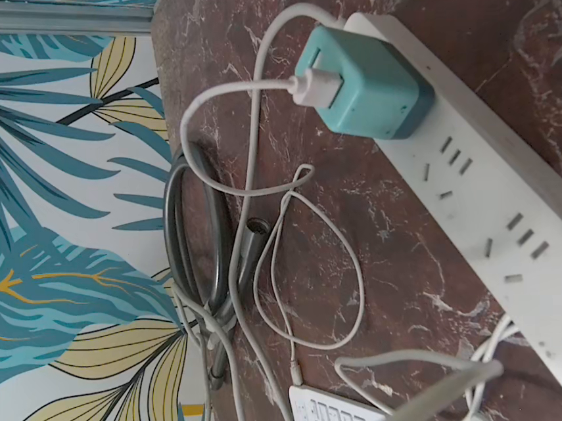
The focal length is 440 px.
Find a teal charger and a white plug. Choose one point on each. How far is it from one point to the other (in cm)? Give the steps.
Teal charger: at (384, 97), depth ≈ 17.1 cm
White plug: at (315, 86), depth ≈ 16.3 cm
Offset in the image plane ≈ 2.7 cm
Depth offset = 17.1 - 16.3 = 0.8 cm
Total distance = √(offset in the image plane² + depth offset²) = √(2.7² + 0.8²) = 2.8 cm
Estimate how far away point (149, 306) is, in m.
0.69
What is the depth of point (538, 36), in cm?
17.5
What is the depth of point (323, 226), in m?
0.33
